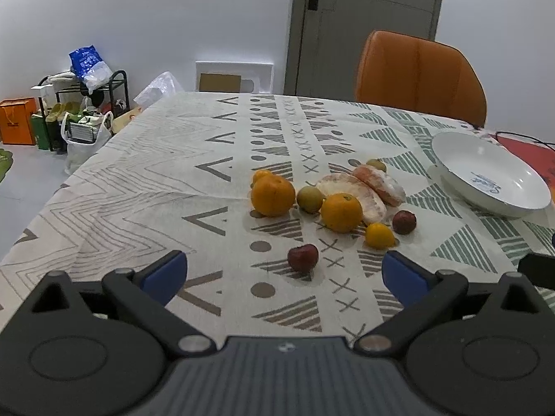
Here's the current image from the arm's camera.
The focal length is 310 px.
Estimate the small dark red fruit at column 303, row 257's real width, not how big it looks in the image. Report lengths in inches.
I'd put it at 0.9 in.
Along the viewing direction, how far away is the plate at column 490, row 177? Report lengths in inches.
Somewhere near 15.6 in.
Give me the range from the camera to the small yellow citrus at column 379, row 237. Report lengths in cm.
26.1 cm.
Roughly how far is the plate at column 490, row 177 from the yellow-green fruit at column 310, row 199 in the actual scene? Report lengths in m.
Looks like 0.305 m.
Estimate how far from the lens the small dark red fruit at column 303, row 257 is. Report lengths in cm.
Looks like 22.9 cm.
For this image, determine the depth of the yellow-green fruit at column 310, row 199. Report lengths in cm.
About 29.6 cm from the camera.
